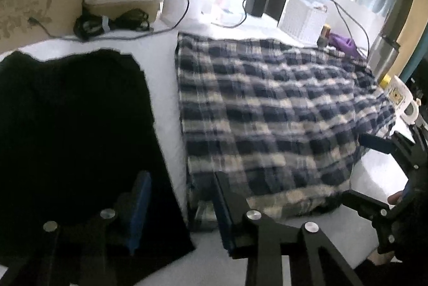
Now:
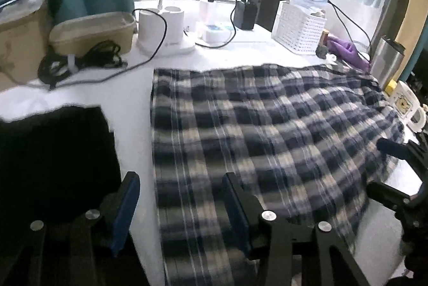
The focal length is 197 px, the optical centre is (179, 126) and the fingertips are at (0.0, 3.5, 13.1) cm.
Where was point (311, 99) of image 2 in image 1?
[308, 69]
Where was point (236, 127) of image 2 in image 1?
[245, 77]
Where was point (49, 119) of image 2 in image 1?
[86, 58]
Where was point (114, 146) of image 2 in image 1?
[145, 81]
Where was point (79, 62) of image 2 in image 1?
[111, 24]
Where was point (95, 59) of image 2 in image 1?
[125, 22]
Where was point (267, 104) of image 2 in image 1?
[270, 67]
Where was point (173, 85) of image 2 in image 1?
[194, 44]
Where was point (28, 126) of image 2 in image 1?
[64, 63]
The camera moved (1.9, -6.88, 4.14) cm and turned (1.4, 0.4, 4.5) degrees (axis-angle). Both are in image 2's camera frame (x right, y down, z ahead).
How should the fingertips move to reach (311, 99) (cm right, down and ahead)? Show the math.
Same point in image 1: (308, 69)
Lens distortion: too large to triangulate
Estimated depth: about 24.2 cm
Right of the camera: about 19.7 cm
Down from the camera: about -4.1 cm
Offset = (right, down, depth) - fingertips = (19.7, -4.1, 24.2) - (0.0, 3.5, 13.1) = (19.7, -7.6, 11.1) cm
Would closing now pinch that exact spot? no
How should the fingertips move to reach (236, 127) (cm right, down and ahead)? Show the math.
Same point in image 1: (245, 77)
Lens distortion: too large to triangulate
Estimated depth: about 21.1 cm
Right of the camera: about 6.3 cm
Down from the camera: about 0.1 cm
Offset = (right, down, depth) - fingertips = (6.3, 0.1, 21.1) - (0.0, 3.5, 13.1) = (6.3, -3.4, 8.0) cm
Would closing now pinch that exact spot? no
